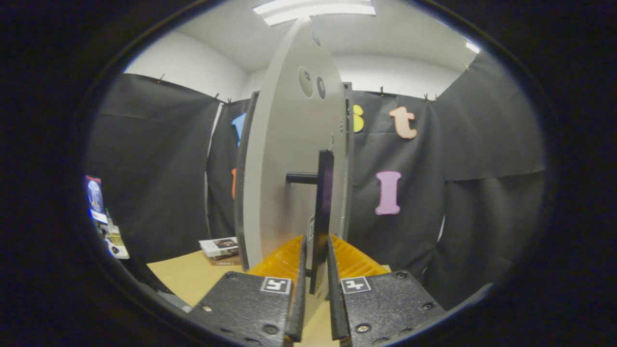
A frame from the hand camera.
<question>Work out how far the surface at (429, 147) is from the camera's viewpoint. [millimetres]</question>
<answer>794 millimetres</answer>
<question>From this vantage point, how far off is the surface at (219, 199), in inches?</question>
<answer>42.3 inches</answer>
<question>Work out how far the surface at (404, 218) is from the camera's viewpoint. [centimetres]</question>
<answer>80.1 centimetres</answer>
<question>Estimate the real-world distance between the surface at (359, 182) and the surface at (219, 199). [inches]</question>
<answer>41.9 inches</answer>
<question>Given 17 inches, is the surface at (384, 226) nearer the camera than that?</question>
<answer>no</answer>
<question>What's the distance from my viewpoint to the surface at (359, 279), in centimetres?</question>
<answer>6.1 centimetres</answer>
